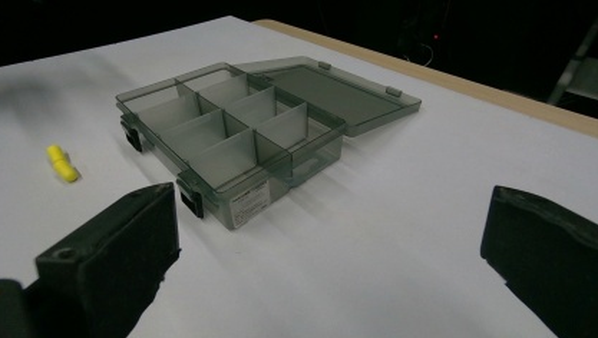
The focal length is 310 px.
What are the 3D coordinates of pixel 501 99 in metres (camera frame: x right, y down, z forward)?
(0.263, -0.090, 0.403)

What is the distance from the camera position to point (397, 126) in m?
0.340

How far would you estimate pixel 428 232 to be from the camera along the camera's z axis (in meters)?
0.231

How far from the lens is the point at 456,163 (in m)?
0.292

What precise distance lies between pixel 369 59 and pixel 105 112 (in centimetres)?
38.1

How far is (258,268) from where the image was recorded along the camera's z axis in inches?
8.30

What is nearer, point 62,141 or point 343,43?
point 62,141

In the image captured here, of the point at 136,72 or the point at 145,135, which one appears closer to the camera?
the point at 145,135

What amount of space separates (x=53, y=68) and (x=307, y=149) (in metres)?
0.480

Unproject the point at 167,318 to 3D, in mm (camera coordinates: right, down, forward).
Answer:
(-79, 90, 186)

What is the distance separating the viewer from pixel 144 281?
2.78 inches

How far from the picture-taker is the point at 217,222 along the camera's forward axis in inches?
9.50

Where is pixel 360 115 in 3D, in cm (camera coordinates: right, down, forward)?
(6.9, -6.0, 35.0)

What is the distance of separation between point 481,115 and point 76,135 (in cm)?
45.1

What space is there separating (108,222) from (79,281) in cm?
1.5

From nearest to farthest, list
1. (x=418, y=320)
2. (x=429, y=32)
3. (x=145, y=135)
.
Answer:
(x=418, y=320), (x=145, y=135), (x=429, y=32)

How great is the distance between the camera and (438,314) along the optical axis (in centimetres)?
18.6

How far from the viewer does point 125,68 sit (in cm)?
47.2

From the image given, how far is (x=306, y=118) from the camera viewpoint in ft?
0.990

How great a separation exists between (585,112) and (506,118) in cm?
151.5

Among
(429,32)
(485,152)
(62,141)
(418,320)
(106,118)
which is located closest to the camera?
(418,320)

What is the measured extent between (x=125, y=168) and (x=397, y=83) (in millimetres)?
345

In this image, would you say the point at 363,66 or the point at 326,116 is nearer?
the point at 326,116
